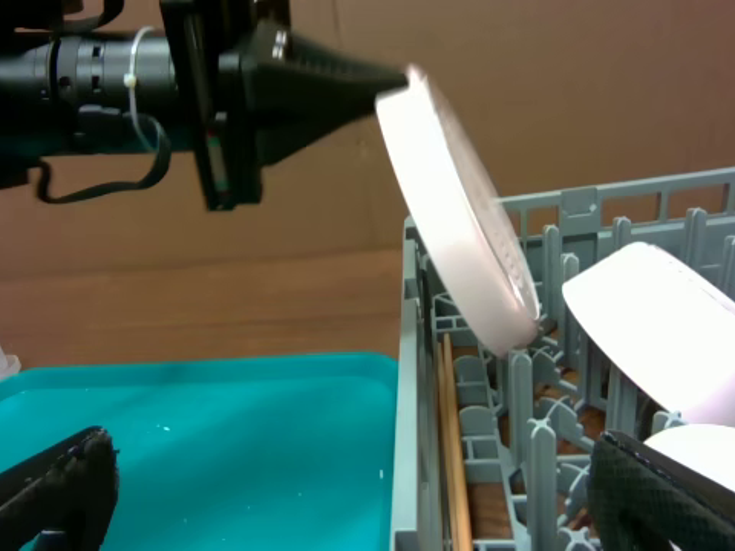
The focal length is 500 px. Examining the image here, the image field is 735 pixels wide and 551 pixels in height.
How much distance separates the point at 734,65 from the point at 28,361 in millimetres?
793

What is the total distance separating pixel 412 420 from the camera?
0.703ft

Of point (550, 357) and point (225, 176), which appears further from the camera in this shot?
point (550, 357)

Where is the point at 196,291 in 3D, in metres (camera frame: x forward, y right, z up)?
(0.622, -0.216, -0.020)

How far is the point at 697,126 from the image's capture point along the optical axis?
20.66 inches

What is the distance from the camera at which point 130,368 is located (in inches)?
17.91

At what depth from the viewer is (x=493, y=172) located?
22.74 inches

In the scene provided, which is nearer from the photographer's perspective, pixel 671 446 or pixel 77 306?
pixel 671 446

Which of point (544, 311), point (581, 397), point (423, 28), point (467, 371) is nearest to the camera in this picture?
point (581, 397)

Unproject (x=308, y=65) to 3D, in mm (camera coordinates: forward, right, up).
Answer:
(207, -25, 88)

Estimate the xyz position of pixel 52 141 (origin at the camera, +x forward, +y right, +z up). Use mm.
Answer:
(219, -143, 61)

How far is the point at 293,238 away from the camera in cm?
65.9

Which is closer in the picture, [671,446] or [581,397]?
[671,446]

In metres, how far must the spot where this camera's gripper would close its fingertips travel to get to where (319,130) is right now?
0.16

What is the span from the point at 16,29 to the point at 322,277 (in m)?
0.41

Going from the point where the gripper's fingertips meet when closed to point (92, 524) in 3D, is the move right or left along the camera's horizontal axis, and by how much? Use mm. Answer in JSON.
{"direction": "left", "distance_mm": 45}

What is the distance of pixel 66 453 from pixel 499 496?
0.27 meters

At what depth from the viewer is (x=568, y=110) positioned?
53.6 centimetres

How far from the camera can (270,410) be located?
1.280 feet

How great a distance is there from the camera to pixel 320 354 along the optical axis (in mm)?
423

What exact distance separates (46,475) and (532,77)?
558 mm

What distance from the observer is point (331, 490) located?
311 mm

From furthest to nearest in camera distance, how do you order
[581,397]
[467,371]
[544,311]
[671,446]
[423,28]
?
1. [423,28]
2. [544,311]
3. [467,371]
4. [581,397]
5. [671,446]

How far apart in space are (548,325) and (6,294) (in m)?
0.76

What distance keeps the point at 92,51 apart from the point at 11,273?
0.75 metres

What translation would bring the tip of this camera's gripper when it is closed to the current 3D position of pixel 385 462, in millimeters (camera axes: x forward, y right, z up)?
(230, 15, -88)

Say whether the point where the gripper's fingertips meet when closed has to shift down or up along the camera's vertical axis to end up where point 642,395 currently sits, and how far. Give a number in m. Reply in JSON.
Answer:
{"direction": "down", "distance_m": 0.027}
